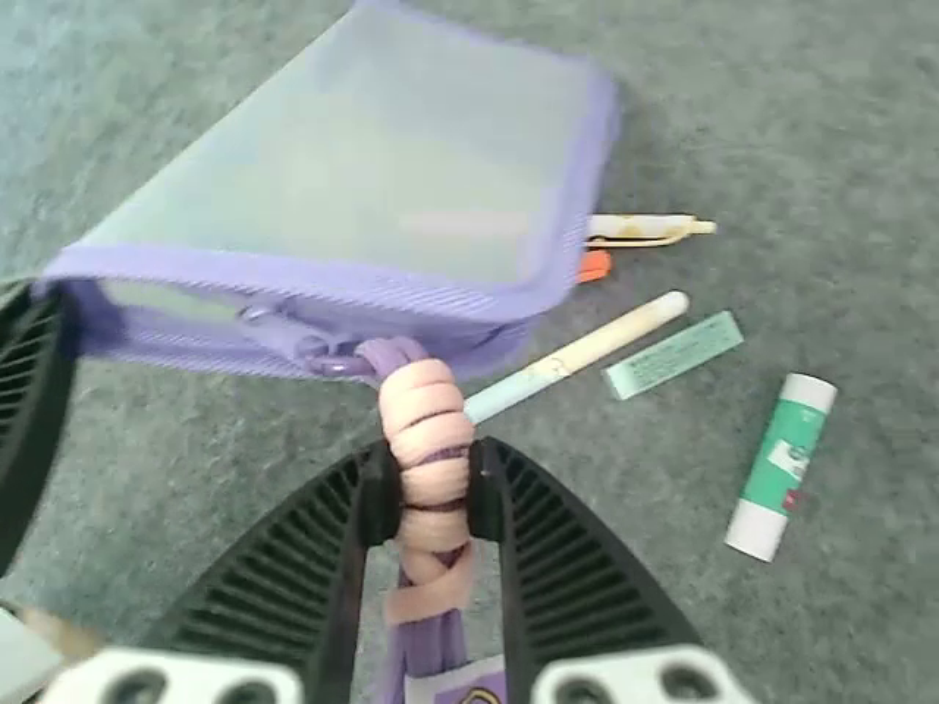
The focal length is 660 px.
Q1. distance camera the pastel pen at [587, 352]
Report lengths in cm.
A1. 30.7 cm

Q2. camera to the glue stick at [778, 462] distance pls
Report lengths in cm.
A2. 29.0 cm

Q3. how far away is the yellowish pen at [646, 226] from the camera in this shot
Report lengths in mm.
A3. 308 mm

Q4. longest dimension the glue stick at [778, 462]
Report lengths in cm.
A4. 8.3 cm

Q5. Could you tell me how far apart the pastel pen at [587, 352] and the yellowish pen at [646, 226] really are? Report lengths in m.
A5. 0.064 m

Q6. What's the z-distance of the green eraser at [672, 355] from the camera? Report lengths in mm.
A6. 306 mm

